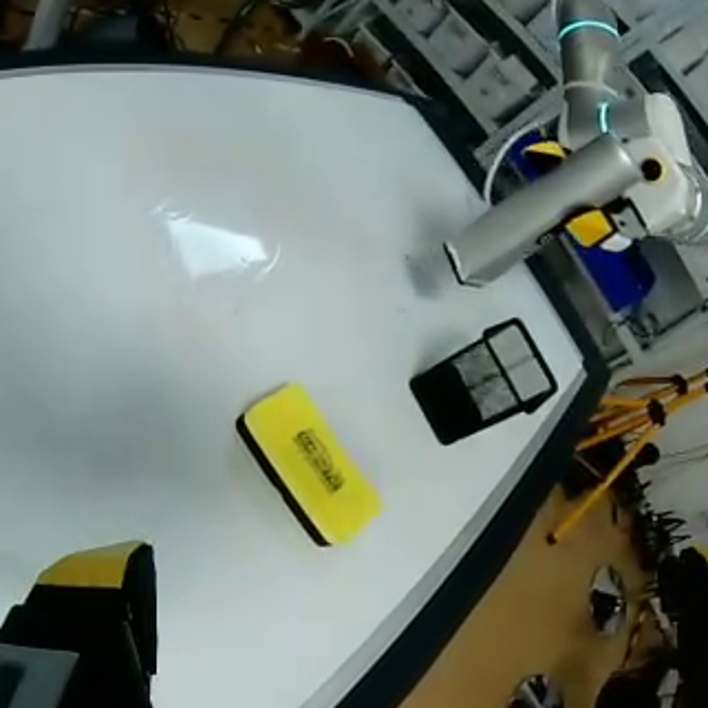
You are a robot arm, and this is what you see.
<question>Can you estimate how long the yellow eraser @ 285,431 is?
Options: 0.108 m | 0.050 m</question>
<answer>0.108 m</answer>
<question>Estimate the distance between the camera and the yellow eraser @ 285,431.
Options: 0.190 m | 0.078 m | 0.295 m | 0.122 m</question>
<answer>0.295 m</answer>
